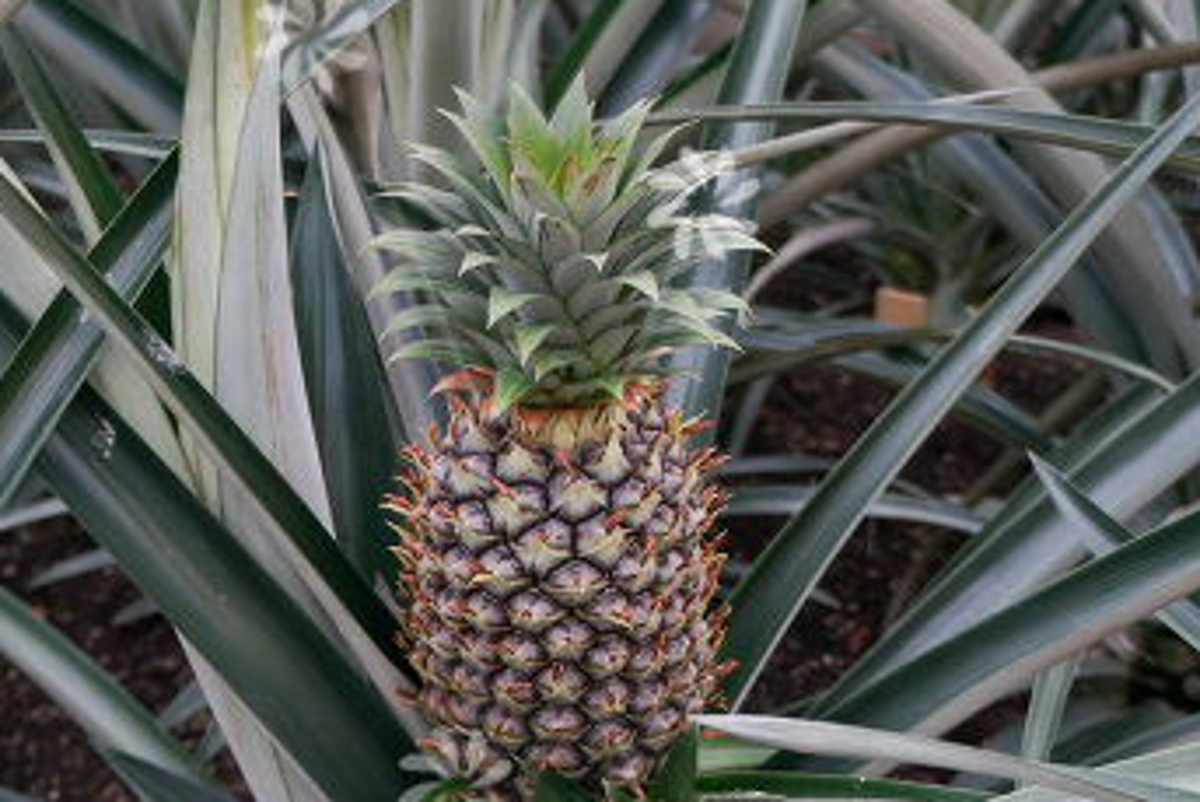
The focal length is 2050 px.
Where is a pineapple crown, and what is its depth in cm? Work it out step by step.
Position in the image: (558, 257)
Opposite edges: (376, 288), (753, 239)
Size in pixels = √((753 - 376)² + (288 - 239)²) = 380 px
Physical size ≈ 14.1 cm
Depth = focal length × physical size / size in pixels = 2050 × 14.1 / 380 = 76.1 cm
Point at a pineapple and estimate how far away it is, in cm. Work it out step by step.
Position in the image: (561, 450)
Opposite edges: (561, 772), (575, 85)
Size in pixels = √((575 - 561)² + (772 - 85)²) = 687 px
Physical size ≈ 25.9 cm
Depth = focal length × physical size / size in pixels = 2050 × 25.9 / 687 = 77.3 cm
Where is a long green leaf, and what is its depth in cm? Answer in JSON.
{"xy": [928, 404], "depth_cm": 83.1}
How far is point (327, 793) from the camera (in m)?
0.81
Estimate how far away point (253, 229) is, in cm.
76.7
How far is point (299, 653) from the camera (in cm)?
79.4
